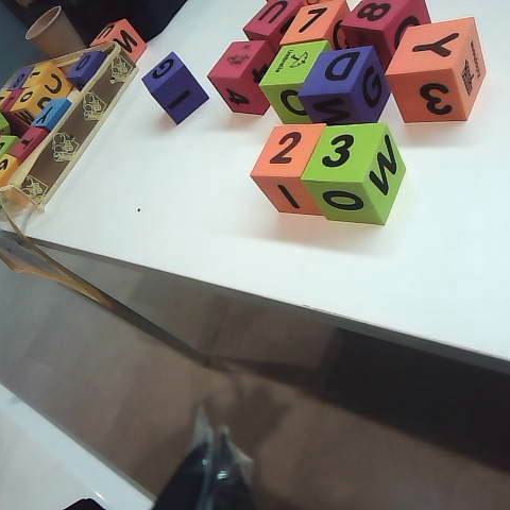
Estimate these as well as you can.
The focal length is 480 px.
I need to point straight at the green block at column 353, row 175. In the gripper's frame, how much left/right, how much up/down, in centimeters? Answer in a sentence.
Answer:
The in-plane displacement from the gripper axis to the green block at column 353, row 175 amounts to 6.6 centimeters right and 4.2 centimeters down.
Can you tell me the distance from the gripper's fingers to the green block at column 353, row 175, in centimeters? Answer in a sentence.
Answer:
The green block at column 353, row 175 is located 25.2 centimeters from the end effector's fingertips.
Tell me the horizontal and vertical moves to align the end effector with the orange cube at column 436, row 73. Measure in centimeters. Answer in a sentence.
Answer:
For a straight-on approach to the orange cube at column 436, row 73, shift the end effector 12.6 centimeters right and 1.2 centimeters up.
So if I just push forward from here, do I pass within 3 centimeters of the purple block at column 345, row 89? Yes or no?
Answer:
No.
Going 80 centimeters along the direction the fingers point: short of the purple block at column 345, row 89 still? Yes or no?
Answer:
No.
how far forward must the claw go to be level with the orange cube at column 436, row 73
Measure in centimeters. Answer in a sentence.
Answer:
Depth-wise, along the approach, the orange cube at column 436, row 73 lies in front of the fingers by 29.3 centimeters.
